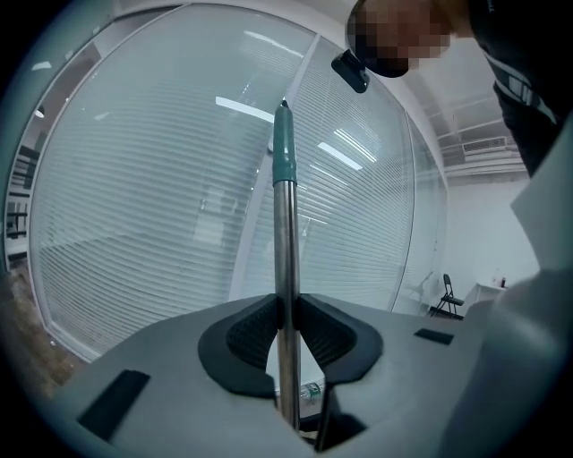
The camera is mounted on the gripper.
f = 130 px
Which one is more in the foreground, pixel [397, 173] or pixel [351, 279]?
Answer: pixel [351, 279]
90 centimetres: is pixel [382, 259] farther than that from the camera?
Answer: no
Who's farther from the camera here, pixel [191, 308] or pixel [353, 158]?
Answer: pixel [353, 158]
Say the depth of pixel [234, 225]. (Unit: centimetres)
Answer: about 37.4 centimetres
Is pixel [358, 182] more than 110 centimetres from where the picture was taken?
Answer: no
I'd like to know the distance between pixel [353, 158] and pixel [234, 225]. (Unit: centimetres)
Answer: about 57.3 centimetres
